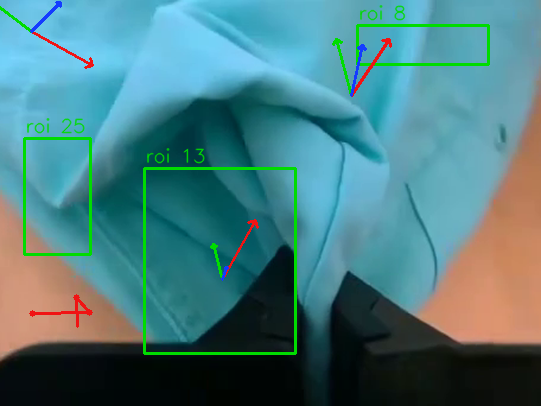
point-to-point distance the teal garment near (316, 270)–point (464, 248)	11.1 centimeters
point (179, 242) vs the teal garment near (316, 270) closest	the teal garment near (316, 270)
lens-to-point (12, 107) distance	14.1 centimeters
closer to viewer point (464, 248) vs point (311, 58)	point (311, 58)
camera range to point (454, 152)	17.3 centimeters
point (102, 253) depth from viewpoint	13.3 centimeters
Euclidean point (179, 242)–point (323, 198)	6.0 centimeters
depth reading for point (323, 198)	10.3 centimeters
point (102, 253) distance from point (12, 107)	6.7 centimeters
